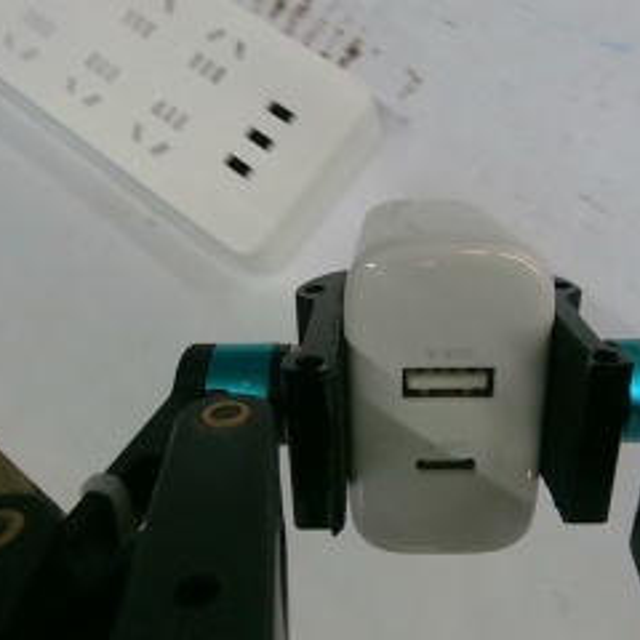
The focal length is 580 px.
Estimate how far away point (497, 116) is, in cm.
25.2
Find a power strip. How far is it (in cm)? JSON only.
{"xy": [217, 110], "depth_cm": 23.9}
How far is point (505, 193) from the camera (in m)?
0.245
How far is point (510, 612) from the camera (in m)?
0.214
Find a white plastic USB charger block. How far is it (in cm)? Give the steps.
Position in the image: (449, 289)
Opposite edges: (350, 376), (545, 376)
Apparent size = 545 - 350 = 195 px
Real size ≈ 3.1 cm
Depth = focal length × real size / apparent size = 580 × 3.1 / 195 = 9.2 cm
